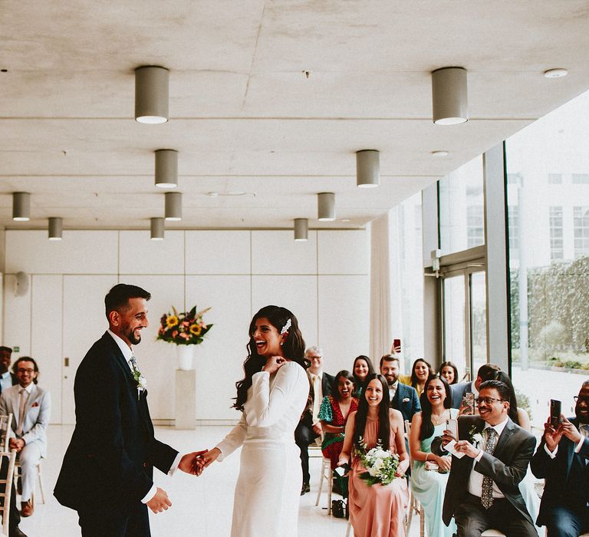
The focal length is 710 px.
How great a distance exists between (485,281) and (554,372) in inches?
73.7

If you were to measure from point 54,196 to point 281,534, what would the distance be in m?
7.21

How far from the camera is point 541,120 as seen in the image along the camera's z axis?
25.2 feet

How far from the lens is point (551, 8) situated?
382 cm

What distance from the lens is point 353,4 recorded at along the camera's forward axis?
3.78 metres

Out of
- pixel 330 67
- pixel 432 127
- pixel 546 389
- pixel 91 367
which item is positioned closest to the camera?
pixel 91 367

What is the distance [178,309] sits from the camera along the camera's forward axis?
13125 mm

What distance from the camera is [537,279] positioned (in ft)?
25.9

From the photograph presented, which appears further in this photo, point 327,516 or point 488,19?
point 327,516

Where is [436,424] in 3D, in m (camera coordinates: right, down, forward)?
(1.17, 1.28, 5.88)

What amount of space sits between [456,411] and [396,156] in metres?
2.73

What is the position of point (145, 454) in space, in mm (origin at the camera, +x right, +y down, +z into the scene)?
(-706, 880, 3379)

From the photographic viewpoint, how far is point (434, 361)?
37.1 ft

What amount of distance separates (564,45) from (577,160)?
2.92m

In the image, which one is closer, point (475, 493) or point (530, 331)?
point (475, 493)

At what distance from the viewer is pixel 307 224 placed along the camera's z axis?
12141 millimetres

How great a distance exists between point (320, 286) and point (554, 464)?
8.95 meters

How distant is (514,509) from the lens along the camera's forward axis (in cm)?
426

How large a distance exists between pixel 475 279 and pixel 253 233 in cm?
485

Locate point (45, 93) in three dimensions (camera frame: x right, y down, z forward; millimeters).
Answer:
(-1839, -1295, 5273)

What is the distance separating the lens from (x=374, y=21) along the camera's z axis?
399 centimetres

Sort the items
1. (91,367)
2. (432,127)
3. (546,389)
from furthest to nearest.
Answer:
(546,389) → (432,127) → (91,367)

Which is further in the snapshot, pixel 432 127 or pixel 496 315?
pixel 496 315
